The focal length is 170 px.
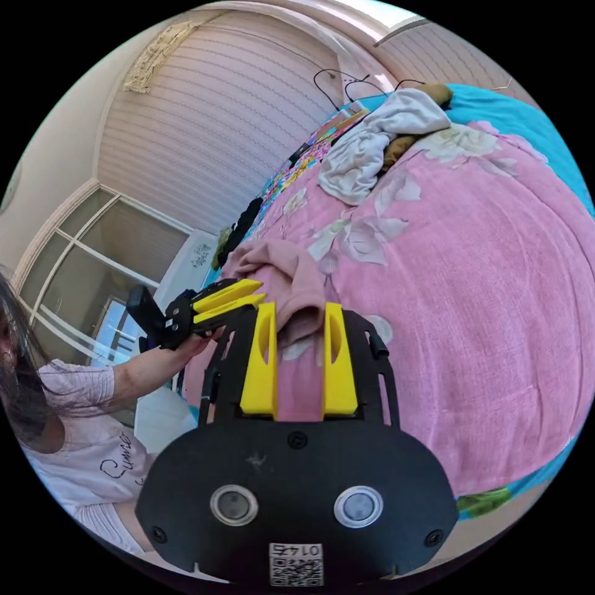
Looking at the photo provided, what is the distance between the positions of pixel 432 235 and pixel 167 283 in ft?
7.570

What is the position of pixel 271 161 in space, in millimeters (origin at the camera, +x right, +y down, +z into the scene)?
(-299, -1537, 1504)

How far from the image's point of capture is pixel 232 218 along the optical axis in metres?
2.174

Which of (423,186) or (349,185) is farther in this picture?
(349,185)

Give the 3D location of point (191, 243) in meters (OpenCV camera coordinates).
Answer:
(-1.489, -0.826, 2.041)

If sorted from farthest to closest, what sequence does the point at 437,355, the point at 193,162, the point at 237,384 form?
1. the point at 193,162
2. the point at 437,355
3. the point at 237,384

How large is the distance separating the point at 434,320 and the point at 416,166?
0.867 ft

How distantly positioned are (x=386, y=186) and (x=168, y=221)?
280.6cm

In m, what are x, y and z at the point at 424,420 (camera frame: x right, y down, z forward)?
(0.096, 0.089, 0.094)

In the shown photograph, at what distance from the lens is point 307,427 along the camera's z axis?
0.156 feet

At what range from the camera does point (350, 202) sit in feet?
1.030

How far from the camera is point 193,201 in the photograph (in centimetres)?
178.9

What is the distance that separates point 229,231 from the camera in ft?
5.299

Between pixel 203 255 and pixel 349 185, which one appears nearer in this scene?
pixel 349 185

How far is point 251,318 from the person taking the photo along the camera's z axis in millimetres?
99

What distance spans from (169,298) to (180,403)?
120.1 cm

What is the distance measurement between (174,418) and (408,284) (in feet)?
7.709

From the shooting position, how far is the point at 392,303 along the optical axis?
0.542 ft

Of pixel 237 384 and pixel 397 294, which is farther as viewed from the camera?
pixel 397 294

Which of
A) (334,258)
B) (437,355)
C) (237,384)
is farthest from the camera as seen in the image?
(334,258)

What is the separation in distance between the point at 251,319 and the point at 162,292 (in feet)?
7.168

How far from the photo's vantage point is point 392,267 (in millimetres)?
182

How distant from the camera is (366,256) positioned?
218mm
